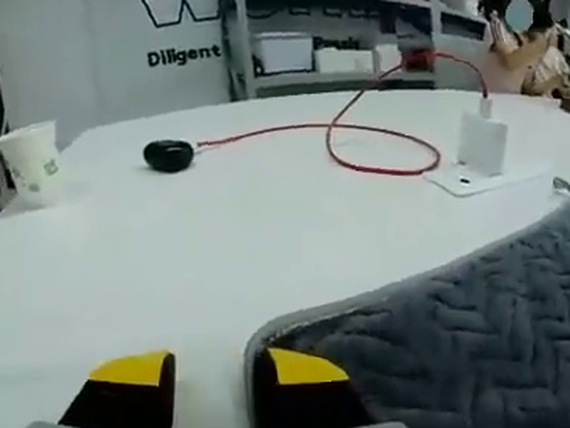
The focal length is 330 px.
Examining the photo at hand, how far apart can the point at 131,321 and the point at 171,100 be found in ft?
7.533

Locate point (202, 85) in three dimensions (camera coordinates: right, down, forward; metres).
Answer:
(-0.568, -0.936, 2.186)

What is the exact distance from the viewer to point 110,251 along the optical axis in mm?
203

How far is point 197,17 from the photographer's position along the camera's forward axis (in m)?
1.979

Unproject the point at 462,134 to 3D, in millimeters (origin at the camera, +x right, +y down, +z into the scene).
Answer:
(203, -85, 320)

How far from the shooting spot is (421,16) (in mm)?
2362

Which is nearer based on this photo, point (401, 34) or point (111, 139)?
point (111, 139)

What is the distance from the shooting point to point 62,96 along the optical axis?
171.0 centimetres

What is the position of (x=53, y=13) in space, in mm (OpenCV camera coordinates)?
(-1458, -1375, 1456)

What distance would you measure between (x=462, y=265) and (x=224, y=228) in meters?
0.162

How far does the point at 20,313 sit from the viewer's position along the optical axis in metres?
0.141

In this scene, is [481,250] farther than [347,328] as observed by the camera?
Yes

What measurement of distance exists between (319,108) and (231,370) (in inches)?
22.73

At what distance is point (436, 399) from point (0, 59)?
2.521 metres

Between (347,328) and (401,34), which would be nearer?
(347,328)

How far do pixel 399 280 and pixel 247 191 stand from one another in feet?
0.526

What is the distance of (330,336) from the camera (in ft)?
0.439

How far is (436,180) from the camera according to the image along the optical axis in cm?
29.0

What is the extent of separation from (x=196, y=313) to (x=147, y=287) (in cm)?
3.9

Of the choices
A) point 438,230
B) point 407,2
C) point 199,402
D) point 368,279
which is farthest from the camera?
point 407,2

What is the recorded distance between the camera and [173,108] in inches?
85.44

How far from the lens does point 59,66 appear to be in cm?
162.8

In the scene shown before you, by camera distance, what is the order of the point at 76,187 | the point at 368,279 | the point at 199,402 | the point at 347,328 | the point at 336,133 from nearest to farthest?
the point at 199,402 < the point at 347,328 < the point at 368,279 < the point at 76,187 < the point at 336,133
